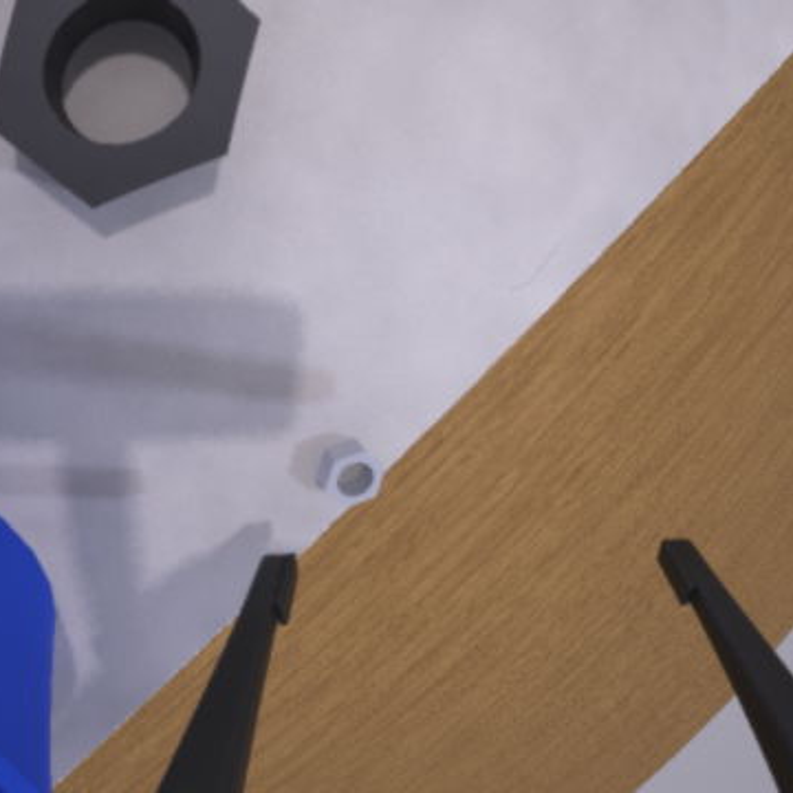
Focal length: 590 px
To reach the point at (346, 75), the hand has to go left.
The approach-axis offset between the TCP and the nut @ (355, 485) is 29 mm.
The distance separating the nut @ (144, 161) from the fingertips is 91 mm.
In the left-right direction, the nut @ (355, 485) is displaced from the claw by 27 mm to the left.
